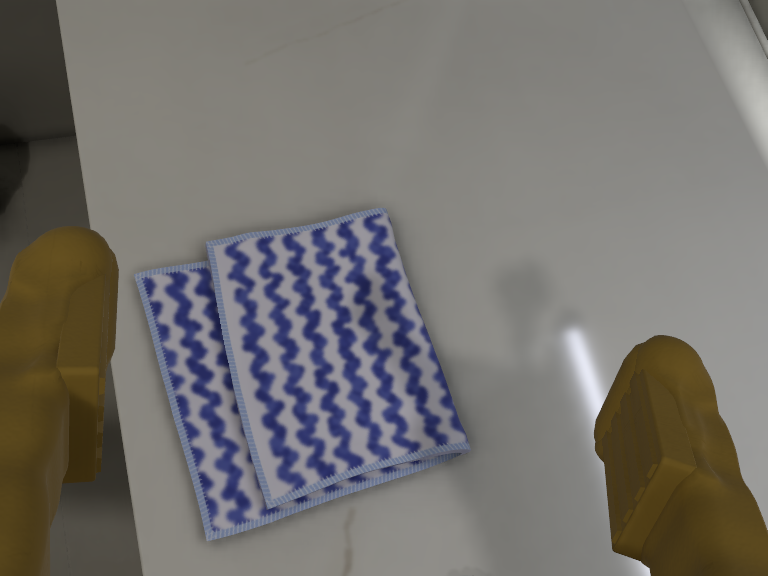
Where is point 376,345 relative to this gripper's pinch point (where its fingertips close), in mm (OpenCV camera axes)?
(-3, 26, 284)

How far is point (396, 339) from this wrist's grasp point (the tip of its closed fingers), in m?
0.286

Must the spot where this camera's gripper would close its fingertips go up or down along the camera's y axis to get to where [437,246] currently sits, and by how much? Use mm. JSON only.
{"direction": "up", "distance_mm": 40}

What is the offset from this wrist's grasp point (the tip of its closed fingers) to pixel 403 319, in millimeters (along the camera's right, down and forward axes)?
(14, 9, 288)

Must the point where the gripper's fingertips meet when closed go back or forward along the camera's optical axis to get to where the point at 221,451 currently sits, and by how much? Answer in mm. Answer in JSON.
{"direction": "forward", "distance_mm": 254}

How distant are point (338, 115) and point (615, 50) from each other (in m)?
0.247

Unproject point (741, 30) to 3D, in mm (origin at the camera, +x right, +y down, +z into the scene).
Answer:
(316, -228, 580)

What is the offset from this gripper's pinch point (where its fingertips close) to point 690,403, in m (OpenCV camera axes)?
(0.058, 0.010, -0.015)

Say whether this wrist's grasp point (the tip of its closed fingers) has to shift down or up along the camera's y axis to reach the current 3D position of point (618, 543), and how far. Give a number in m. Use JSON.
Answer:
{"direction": "down", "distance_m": 0.032}

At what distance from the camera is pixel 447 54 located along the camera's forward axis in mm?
514

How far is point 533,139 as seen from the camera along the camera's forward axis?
0.504 metres

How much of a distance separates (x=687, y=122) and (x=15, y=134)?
112.5 cm

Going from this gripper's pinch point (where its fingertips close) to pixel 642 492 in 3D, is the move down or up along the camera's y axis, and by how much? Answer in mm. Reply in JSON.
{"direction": "down", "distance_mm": 22}

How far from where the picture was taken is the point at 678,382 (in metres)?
0.123

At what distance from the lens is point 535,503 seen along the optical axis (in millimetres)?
417

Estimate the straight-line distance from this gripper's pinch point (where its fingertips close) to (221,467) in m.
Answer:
0.284

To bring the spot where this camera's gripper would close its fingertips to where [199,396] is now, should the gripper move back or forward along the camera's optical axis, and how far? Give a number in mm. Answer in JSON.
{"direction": "forward", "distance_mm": 261}

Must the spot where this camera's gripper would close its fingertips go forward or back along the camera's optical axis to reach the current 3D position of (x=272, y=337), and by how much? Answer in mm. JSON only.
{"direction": "forward", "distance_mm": 275}

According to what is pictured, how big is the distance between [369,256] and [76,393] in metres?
0.345

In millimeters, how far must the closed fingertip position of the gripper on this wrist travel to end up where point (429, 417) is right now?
283
